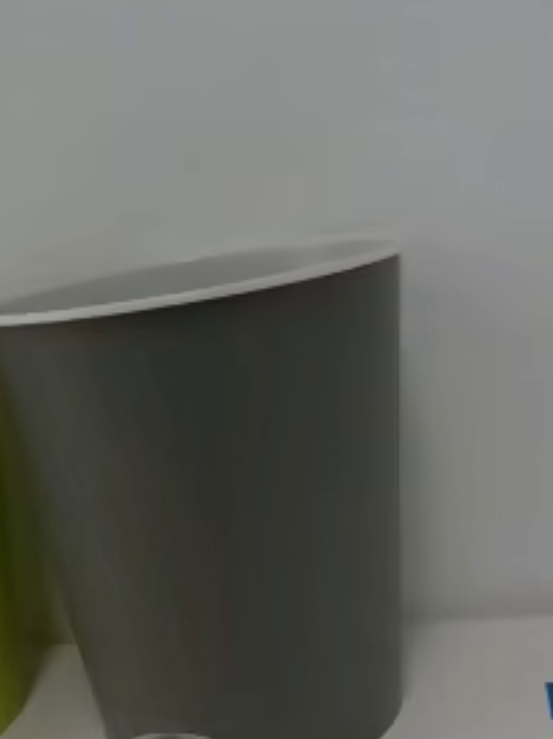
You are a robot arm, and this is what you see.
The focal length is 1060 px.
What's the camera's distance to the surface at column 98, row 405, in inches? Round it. approximately 17 inches
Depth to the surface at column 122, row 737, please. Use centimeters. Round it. approximately 50 centimeters
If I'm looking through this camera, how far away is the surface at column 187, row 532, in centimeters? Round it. approximately 44 centimeters
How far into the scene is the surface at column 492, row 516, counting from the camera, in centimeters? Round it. approximately 62 centimeters
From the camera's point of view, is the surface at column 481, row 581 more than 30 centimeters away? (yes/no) yes
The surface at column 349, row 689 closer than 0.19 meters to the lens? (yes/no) no
